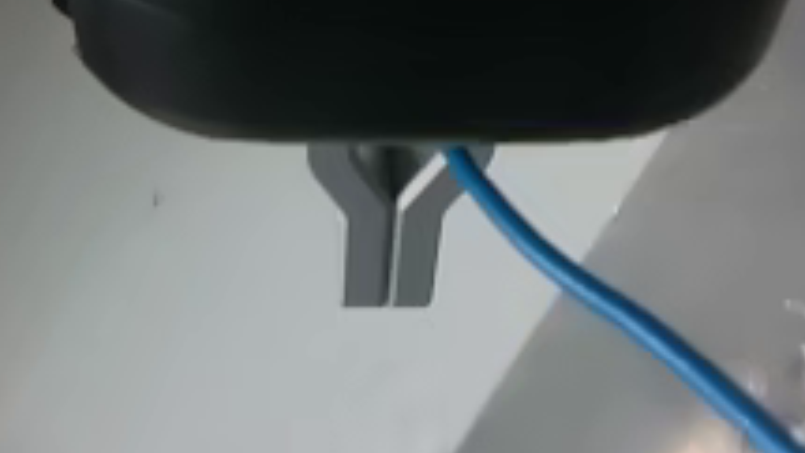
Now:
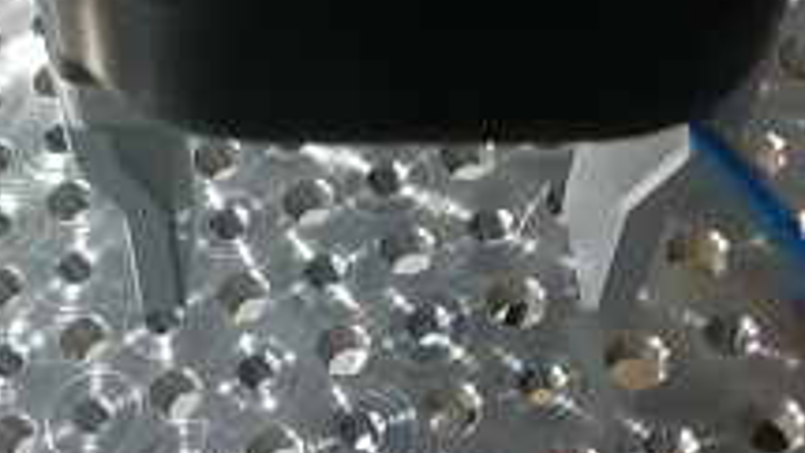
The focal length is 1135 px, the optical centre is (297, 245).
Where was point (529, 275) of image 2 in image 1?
out of view
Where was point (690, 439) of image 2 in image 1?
out of view
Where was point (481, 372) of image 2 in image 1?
out of view
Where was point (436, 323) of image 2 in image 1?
out of view
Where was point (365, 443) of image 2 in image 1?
out of view
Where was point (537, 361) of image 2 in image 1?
out of view
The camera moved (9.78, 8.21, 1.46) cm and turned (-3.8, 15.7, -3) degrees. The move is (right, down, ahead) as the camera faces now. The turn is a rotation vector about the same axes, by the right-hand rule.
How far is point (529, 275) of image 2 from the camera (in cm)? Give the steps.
Same point in image 1: out of view, so can't triangulate
Depth by eye ≈ 18.2 cm
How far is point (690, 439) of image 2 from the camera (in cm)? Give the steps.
Same point in image 1: out of view, so can't triangulate
Depth by eye ≈ 16.6 cm
